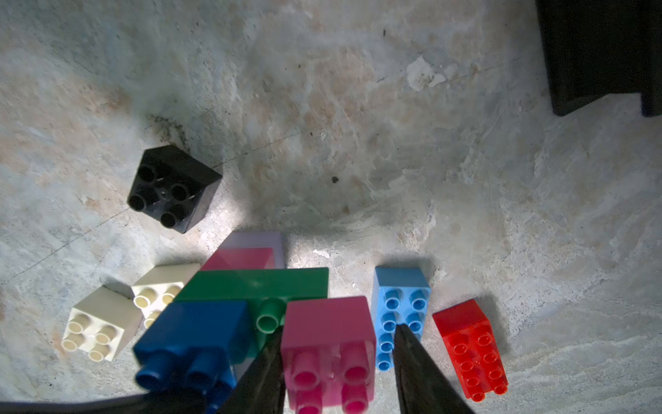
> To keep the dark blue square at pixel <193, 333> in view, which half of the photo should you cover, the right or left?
Right.
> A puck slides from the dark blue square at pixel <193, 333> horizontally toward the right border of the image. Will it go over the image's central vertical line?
Yes.
